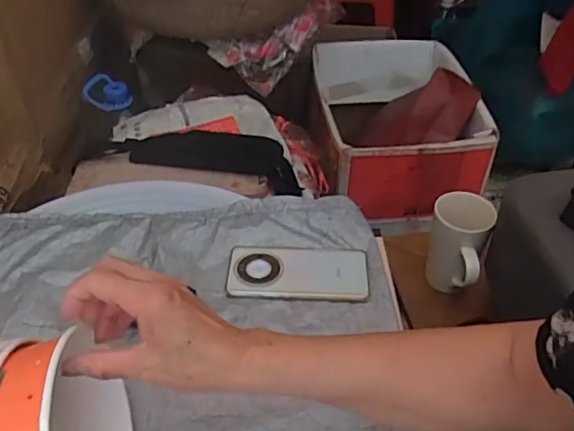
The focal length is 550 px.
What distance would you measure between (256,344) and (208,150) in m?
0.698

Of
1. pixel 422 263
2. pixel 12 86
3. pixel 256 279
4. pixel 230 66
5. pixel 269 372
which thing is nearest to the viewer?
pixel 269 372

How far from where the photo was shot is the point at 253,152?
1.031 metres

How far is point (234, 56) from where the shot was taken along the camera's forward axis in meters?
1.242

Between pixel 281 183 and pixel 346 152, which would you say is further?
pixel 346 152

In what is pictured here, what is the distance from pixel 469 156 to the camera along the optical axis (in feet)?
4.172

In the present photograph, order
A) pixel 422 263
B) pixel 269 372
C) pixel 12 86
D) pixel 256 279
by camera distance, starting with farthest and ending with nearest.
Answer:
pixel 12 86
pixel 422 263
pixel 256 279
pixel 269 372

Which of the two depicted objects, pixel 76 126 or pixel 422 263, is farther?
pixel 76 126

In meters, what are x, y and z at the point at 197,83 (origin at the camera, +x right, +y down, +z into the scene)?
(-0.204, -0.303, 1.255)

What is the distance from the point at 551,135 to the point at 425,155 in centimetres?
61.6

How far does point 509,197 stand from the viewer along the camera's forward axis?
0.741 metres

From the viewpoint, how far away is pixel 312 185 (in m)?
1.097

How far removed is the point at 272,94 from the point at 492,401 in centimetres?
102.6

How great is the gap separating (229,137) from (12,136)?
0.422 m

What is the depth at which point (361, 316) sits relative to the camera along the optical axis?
0.606 metres

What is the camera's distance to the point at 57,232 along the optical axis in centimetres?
68.8

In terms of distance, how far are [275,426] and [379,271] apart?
8.92 inches

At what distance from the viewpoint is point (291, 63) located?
130.5 centimetres

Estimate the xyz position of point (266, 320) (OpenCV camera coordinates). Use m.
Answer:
(-0.023, 0.113, 0.594)

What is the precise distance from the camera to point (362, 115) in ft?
5.787

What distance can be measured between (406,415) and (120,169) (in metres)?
0.736

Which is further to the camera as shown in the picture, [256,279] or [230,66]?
[230,66]

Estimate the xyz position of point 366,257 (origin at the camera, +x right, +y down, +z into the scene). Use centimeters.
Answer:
(9.6, 5.1, 66.6)
